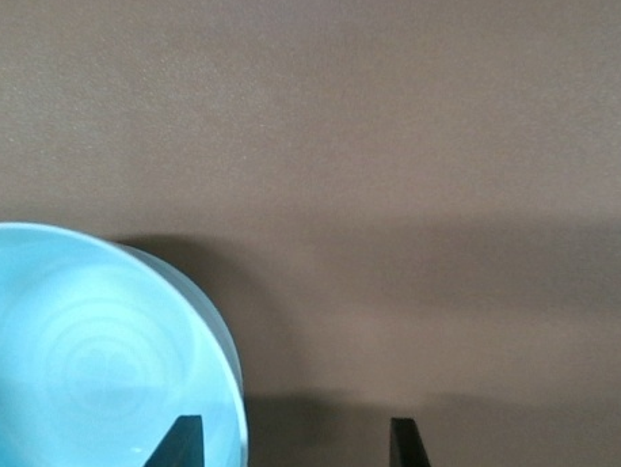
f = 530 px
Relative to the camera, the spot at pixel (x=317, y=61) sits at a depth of 17 centimetres.
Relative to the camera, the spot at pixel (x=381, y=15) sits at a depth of 17 centimetres.
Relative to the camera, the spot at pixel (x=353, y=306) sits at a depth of 18 centimetres.
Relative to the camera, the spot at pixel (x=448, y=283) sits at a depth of 17 centimetres.
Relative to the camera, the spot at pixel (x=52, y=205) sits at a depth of 18 centimetres.
